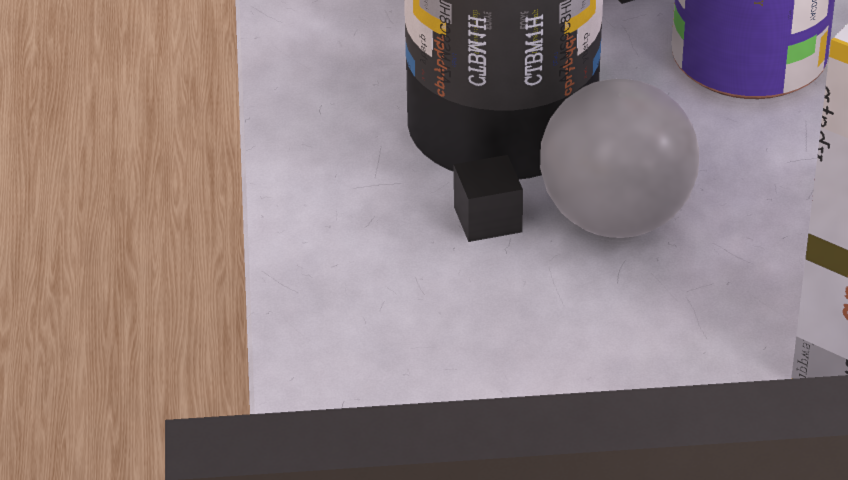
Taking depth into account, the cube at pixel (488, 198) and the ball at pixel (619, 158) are 6.5 cm apart.
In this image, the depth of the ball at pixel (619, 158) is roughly 102.7 cm.
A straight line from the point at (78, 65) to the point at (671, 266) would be 169.7 cm long.
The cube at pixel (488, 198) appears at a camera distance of 105.9 cm.
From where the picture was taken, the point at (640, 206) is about 103.5 cm away.
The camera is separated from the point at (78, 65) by 267.3 cm.
